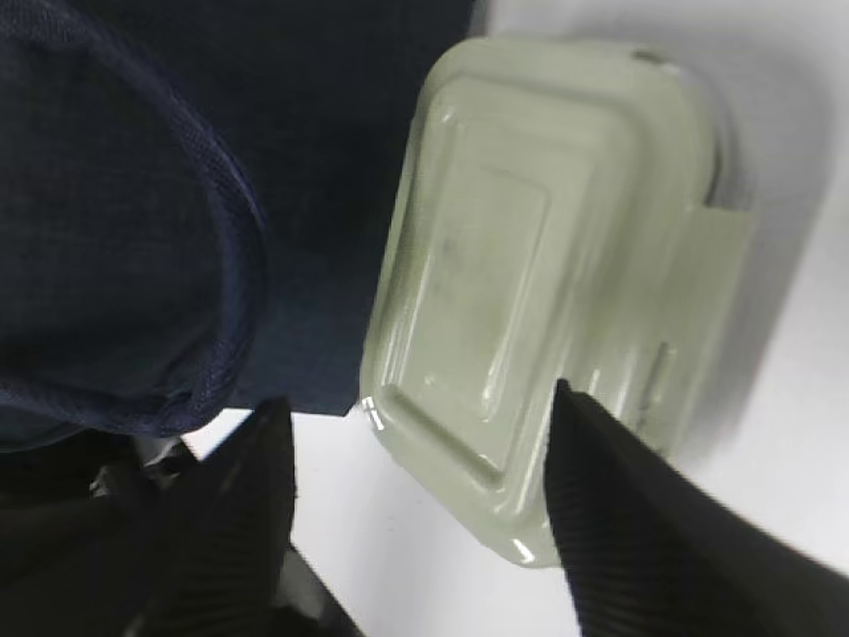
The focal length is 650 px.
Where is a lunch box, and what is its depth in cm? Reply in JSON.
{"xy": [531, 266], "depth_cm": 17.2}
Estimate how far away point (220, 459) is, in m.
0.09
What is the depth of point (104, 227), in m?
0.19
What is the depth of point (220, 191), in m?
0.17
